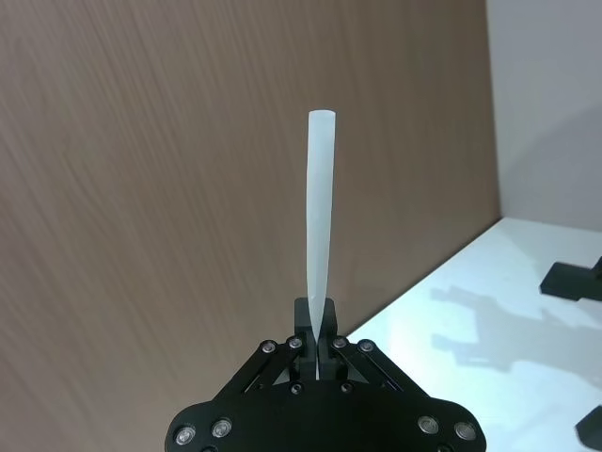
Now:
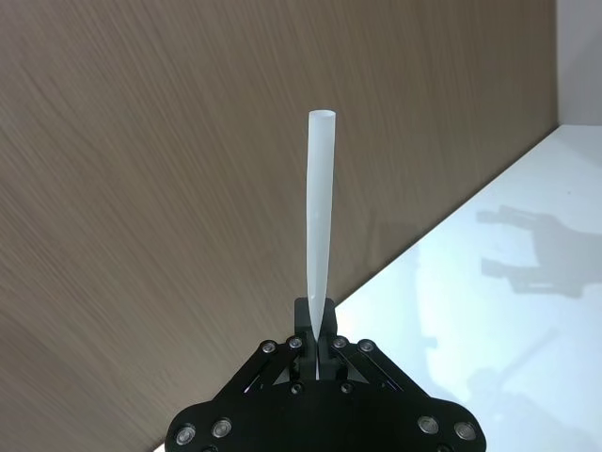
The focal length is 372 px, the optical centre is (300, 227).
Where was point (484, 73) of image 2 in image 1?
[437, 175]
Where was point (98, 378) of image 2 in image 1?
[76, 432]
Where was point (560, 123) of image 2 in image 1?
[502, 216]
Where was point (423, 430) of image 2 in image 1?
on the gripper
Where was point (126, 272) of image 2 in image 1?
[119, 331]
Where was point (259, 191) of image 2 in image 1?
[242, 265]
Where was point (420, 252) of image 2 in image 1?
[381, 325]
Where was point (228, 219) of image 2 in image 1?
[213, 288]
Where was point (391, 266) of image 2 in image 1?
[354, 336]
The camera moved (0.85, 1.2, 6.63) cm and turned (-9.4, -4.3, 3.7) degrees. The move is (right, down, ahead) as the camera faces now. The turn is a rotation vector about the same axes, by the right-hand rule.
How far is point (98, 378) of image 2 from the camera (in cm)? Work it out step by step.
Same point in image 1: (76, 432)
Lens distortion: small
Without the rotation = (76, 432) rotated by (9.4, 4.3, -3.7) degrees = (137, 364)
Parallax in x = 137 - 98 = 39 px
Pixels from centre = 137 - 300 = -163 px
Depth = (focal length * move right - pixels from centre * move ahead) / parallax = (372 * 0.85 - (-163) * 6.63) / 39 = (316.2 - (-1080.69)) / 39 = 1396.89 / 39 = 35.8 cm
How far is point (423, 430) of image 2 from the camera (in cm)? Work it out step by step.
Same point in image 1: it moves with the camera, so can't triangulate
Estimated depth: about 12.0 cm
